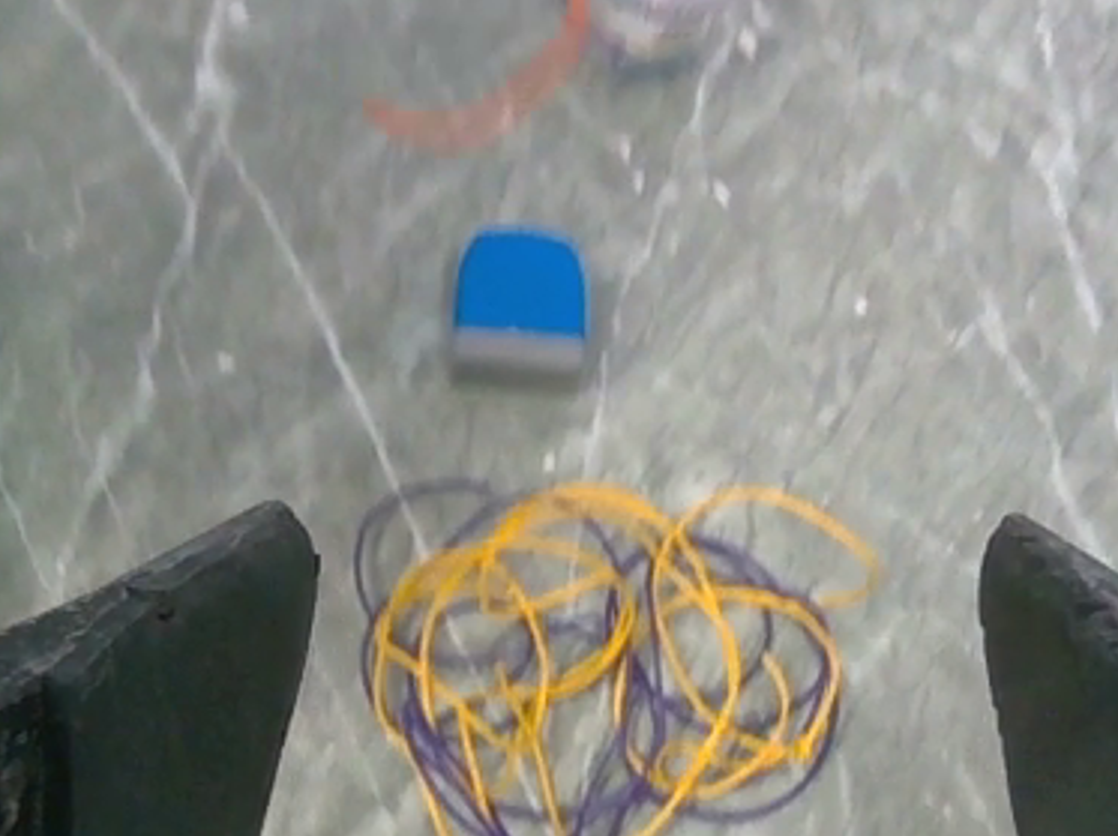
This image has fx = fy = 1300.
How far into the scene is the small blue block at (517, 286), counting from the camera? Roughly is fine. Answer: 43 cm from the camera.
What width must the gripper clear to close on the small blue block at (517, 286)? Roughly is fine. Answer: Approximately 4 cm.
